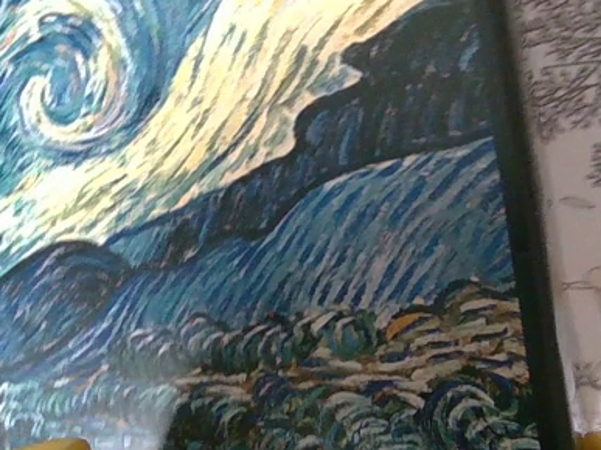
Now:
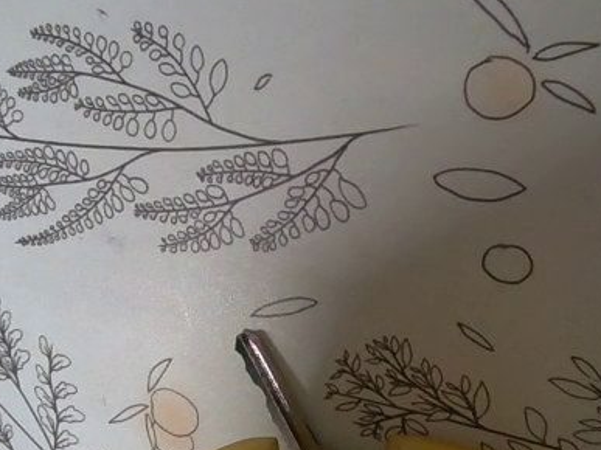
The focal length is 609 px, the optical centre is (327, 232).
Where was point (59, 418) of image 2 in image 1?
out of view
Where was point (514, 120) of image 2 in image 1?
out of view
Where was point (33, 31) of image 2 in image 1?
out of view
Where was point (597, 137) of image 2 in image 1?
out of view
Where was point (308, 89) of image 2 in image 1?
out of view
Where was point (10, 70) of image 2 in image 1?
out of view
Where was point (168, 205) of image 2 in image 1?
out of view
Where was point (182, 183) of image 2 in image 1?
out of view
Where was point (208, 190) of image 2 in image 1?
out of view
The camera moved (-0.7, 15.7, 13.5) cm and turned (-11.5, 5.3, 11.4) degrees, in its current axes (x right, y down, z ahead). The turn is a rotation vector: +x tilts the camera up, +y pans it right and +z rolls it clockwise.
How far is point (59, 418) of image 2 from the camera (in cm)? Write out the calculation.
Same point in image 1: out of view, so can't triangulate
Depth by eye ~ 11.1 cm
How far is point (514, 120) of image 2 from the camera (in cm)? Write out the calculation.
Same point in image 1: out of view, so can't triangulate
Depth by eye ~ 7.5 cm
